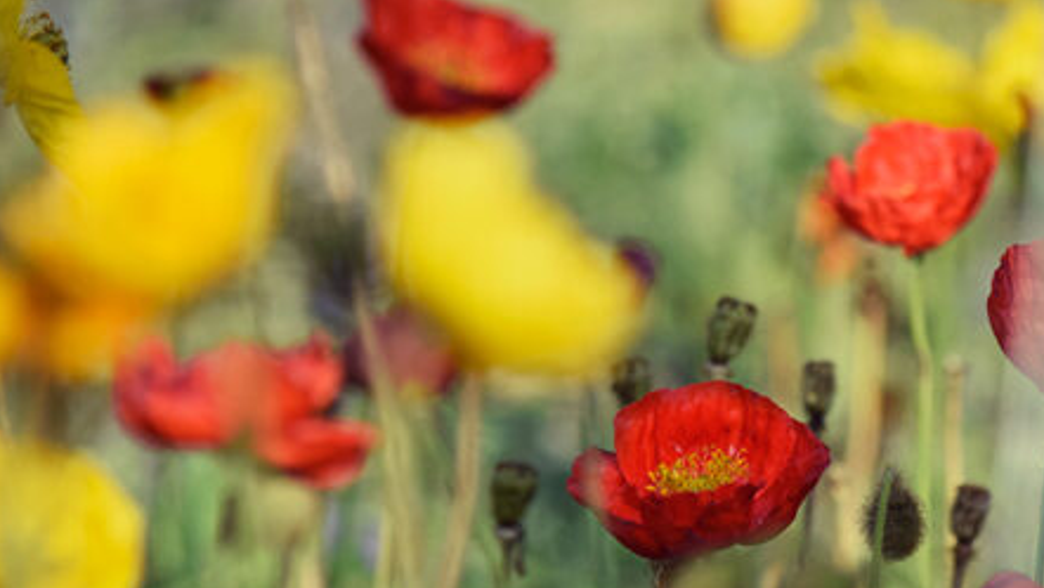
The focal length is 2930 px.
the poppy flower cup at (700, 471) depth (from camera) - 846 millimetres
